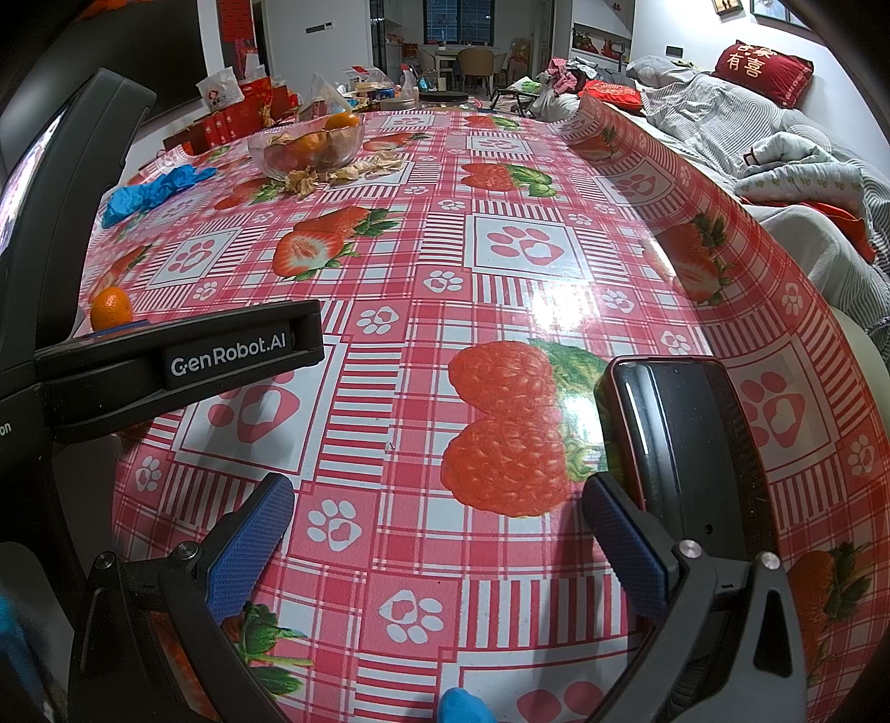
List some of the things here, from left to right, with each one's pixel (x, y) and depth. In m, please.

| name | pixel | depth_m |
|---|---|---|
| red gift box | [212, 135] | 1.253 |
| clear fruit bowl | [278, 150] | 0.242 |
| orange tangerine | [342, 119] | 0.263 |

